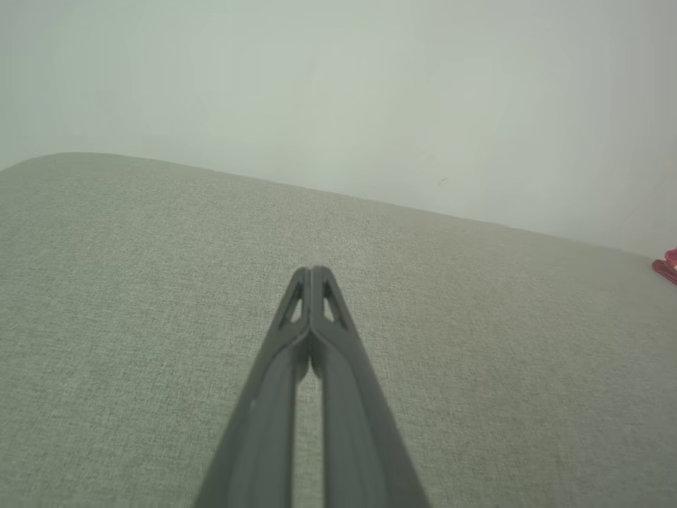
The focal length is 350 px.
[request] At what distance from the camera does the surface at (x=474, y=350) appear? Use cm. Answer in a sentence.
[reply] From where the picture was taken, the surface at (x=474, y=350) is about 25.2 centimeters away.
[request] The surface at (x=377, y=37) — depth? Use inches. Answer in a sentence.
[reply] Along the camera's viewing axis, the surface at (x=377, y=37) is 20.7 inches out.
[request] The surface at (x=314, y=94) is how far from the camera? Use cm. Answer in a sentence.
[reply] From the lens, the surface at (x=314, y=94) is about 55.7 centimeters away.
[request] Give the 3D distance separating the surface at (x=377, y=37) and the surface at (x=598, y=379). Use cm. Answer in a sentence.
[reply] Taking depth into account, the surface at (x=377, y=37) and the surface at (x=598, y=379) are 51.6 centimeters apart.
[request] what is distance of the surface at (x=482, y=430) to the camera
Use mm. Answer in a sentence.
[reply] Looking through the camera, the surface at (x=482, y=430) is about 203 millimeters away.
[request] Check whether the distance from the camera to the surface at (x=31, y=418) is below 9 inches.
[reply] Yes
